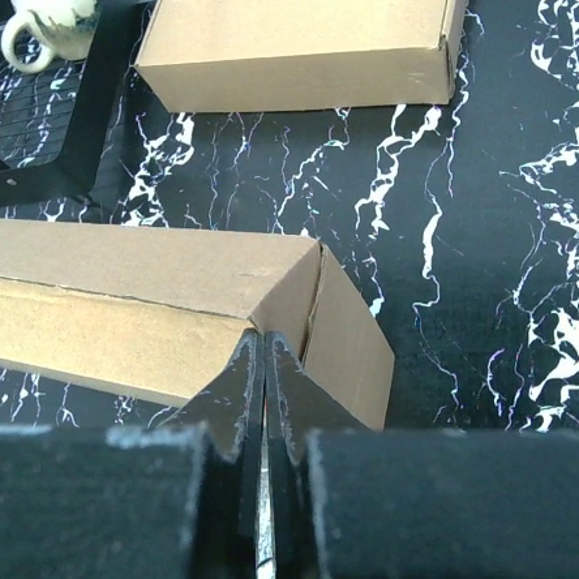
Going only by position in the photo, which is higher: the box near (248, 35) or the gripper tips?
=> The box near (248, 35)
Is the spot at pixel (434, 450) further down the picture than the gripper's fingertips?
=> Yes
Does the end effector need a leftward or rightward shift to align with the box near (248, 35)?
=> Left
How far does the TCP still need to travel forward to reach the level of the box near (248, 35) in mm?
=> 324 millimeters
